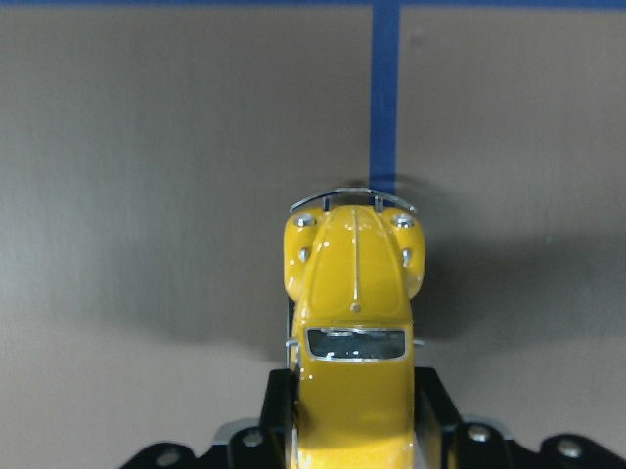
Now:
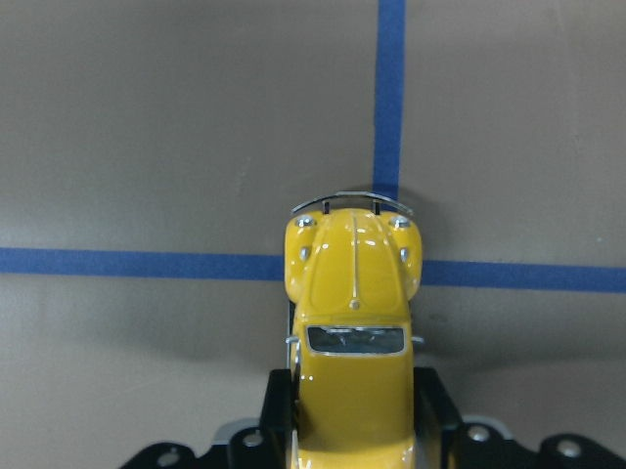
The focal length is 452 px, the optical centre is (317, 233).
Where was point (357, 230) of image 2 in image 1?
moved
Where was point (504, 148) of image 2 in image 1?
out of view
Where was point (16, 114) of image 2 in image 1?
out of view
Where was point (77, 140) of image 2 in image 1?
out of view
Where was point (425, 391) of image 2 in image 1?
on the gripper
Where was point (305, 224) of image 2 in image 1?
moved
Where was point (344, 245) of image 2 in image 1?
moved
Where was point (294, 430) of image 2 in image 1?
moved
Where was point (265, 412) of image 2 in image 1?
on the gripper
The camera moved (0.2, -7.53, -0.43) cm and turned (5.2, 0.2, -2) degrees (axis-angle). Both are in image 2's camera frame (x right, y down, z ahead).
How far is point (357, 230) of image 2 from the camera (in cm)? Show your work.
Same point in image 1: it moved, so can't triangulate
Depth by eye ≈ 15.0 cm
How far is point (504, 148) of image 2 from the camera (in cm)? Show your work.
Same point in image 1: out of view, so can't triangulate
Depth by eye ≈ 17.4 cm
